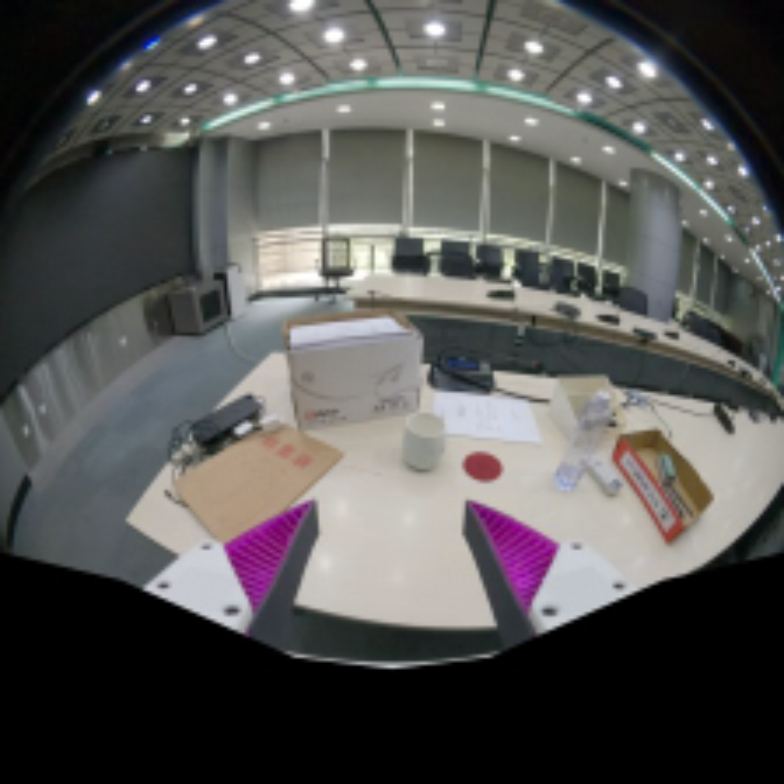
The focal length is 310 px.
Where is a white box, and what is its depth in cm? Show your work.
Position in the image: (355, 369)
Endpoints: (292, 375), (420, 358)
Apparent span = sqrt((420 - 292)^2 + (375 - 358)^2) = 129 px
Real span ≈ 30.3 cm
Depth = focal length * real span / apparent span = 310 * 30.3 / 129 = 72.8 cm
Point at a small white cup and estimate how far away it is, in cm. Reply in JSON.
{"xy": [425, 442], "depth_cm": 59.4}
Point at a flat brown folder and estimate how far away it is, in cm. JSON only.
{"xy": [253, 477], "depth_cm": 58.7}
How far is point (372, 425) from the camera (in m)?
0.772
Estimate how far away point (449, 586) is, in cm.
40.9
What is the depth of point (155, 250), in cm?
260.0
